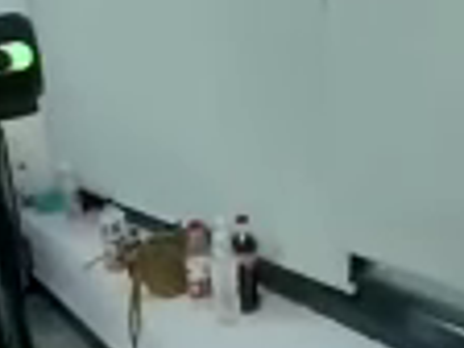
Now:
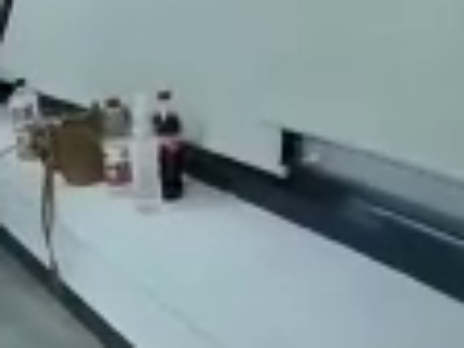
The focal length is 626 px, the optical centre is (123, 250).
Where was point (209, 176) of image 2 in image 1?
[284, 289]
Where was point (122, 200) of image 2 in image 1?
[203, 312]
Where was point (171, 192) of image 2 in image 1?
[249, 305]
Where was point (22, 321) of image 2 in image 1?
out of view
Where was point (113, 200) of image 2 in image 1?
[196, 312]
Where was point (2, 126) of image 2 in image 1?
[90, 237]
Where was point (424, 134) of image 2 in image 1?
out of view
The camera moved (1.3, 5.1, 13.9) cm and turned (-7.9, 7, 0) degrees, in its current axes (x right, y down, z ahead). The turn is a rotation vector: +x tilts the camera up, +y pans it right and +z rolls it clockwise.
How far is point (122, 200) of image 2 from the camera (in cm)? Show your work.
In image 1: (203, 312)
Lens distortion: small
With the camera's turn undone = (203, 312) rotated by (7.9, -7, 0) degrees = (126, 225)
Shift in y = 225 - 200 = 25 px
Pixels from centre = 225 - 250 = -25 px
Depth = (focal length * move down - pixels from centre * move ahead) / shift = (626 * 5.1 - (-25) * 13.9) / 25 = (3192.6 - (-347.5)) / 25 = 3540.1 / 25 = 141.6 cm
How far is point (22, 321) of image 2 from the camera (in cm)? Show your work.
In image 1: out of view, so can't triangulate
Estimated depth ≈ 169.8 cm
